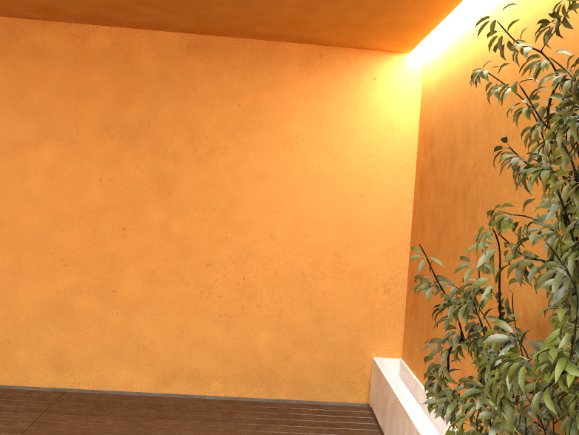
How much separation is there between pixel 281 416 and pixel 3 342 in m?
2.37

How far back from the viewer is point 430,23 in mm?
4529

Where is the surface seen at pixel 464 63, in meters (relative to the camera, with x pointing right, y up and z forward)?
(1.16, 1.02, 4.27)

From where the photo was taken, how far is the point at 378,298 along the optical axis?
5.58 metres

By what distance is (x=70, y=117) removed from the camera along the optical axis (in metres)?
5.45

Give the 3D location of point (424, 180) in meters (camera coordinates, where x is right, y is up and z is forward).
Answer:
(1.08, 0.29, 5.21)

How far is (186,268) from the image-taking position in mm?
5520

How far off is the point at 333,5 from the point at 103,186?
2455 millimetres

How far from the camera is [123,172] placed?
18.0 ft

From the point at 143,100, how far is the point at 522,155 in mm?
3346

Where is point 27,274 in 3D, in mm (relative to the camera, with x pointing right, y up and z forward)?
(-2142, -468, 5484)

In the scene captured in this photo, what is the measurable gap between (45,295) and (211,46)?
247 centimetres

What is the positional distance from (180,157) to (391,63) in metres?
1.95

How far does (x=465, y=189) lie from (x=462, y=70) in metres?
0.84

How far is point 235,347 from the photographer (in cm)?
556

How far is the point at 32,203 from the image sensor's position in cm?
546

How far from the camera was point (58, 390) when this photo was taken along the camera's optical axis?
5456 mm

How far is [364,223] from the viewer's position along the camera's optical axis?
5.55 metres
